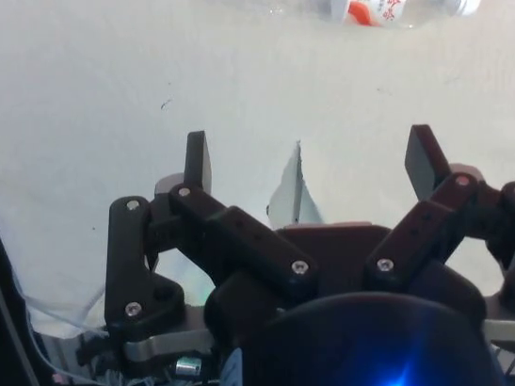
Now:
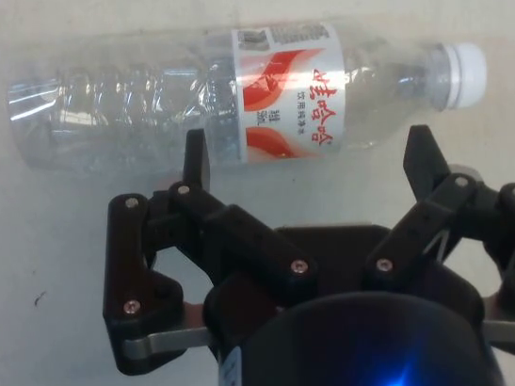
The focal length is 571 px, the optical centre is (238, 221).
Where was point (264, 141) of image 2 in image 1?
[357, 11]
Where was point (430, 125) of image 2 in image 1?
[439, 28]
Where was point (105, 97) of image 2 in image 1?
out of view
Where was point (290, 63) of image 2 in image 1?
out of view
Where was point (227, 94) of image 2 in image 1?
out of view
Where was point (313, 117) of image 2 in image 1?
[388, 2]
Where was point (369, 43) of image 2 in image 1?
out of view
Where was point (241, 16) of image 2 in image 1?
out of view
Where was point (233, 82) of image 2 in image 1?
out of view
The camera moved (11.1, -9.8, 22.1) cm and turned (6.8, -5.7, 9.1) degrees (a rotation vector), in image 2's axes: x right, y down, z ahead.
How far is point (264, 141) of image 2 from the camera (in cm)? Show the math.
Same point in image 1: (357, 11)
Lens distortion: small
Corrected for the turn = (357, 11) rotated by (-6.8, 5.7, -9.1) degrees = (383, 61)
Shift in x = 383 - 264 = 119 px
Pixels from centre = 383 - 238 = 145 px
Depth = (focal length * move right - pixels from centre * move ahead) / shift = (571 * 11.1 - 145 * 22.1) / 119 = (6338.1 - 3204.5) / 119 = 3133.6 / 119 = 26.3 cm
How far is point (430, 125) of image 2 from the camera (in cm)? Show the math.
Same point in image 1: (439, 28)
Lens distortion: small
Corrected for the turn = (439, 28) rotated by (-6.8, 5.7, -9.1) degrees = (468, 62)
Shift in y = 62 - 125 = -63 px
Pixels from centre = 62 - 221 = -159 px
Depth = (focal length * move down - pixels from centre * move ahead) / shift = (571 * (-9.8) - (-159) * 22.1) / (-63) = (-5595.8 - (-3513.9)) / (-63) = -2081.9 / (-63) = 33.0 cm
